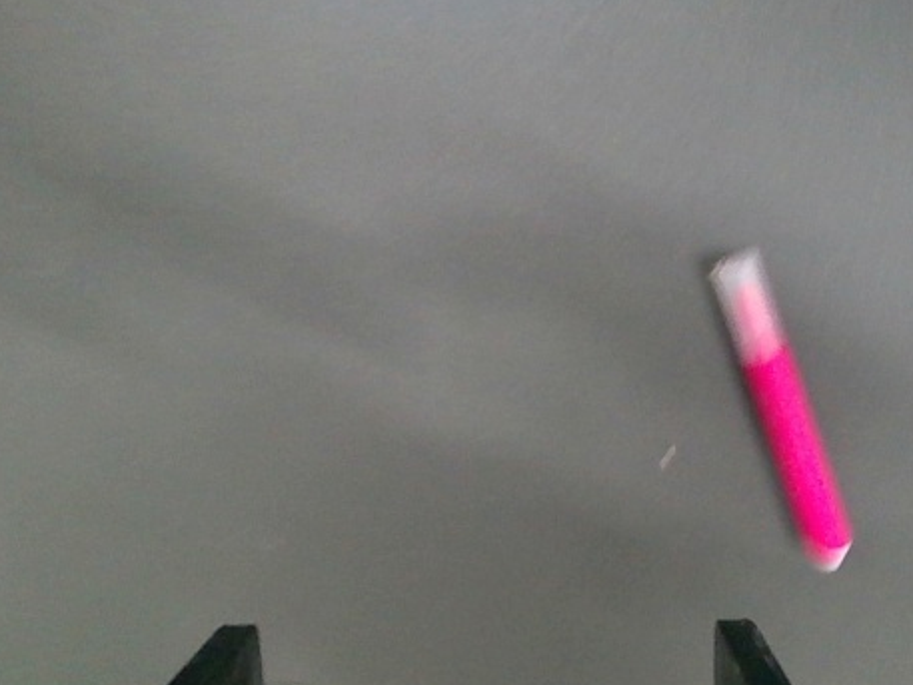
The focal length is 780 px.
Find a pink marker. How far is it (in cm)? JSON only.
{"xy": [770, 370], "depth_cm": 28.2}
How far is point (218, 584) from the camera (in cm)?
33.8
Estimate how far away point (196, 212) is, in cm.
27.1
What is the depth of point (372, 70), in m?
0.251
